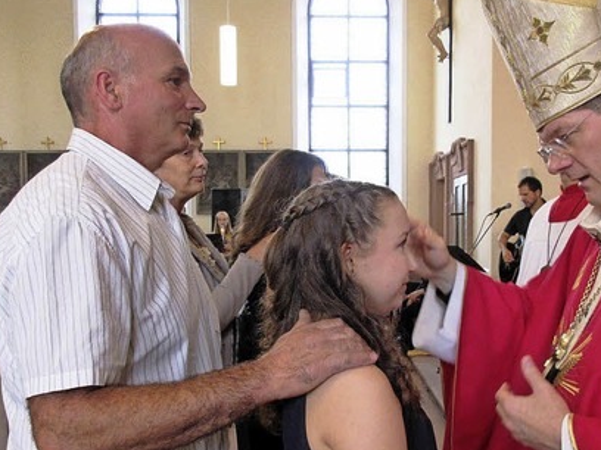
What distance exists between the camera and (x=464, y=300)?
199cm

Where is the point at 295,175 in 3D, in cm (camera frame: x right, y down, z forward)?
(-2, -18, 252)

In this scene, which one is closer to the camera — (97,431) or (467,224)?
(97,431)

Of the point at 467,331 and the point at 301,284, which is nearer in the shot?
the point at 301,284

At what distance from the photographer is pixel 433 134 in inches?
467

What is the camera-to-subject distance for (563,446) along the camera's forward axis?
4.59 feet

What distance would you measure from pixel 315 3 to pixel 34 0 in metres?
4.67

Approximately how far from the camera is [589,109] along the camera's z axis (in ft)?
5.34

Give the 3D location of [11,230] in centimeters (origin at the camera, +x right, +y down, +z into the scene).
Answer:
(-50, 1, 126)

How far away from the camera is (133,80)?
1.48m

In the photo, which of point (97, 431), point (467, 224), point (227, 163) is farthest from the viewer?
point (227, 163)

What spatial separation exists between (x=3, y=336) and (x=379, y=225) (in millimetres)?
739

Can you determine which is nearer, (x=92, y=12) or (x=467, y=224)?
(x=467, y=224)

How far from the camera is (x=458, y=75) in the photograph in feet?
30.8

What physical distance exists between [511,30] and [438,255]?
2.12 feet

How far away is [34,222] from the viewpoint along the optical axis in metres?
1.22

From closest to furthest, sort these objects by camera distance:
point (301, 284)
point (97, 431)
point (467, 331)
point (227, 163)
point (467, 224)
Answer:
point (97, 431) < point (301, 284) < point (467, 331) < point (467, 224) < point (227, 163)

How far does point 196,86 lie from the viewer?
11884 mm

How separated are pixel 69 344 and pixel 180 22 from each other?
38.5ft

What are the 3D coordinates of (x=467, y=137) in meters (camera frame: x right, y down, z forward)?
(2.11, -1.11, 8.81)

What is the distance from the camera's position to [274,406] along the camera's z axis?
59.1 inches

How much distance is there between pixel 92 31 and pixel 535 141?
262 inches

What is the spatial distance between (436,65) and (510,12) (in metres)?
9.89
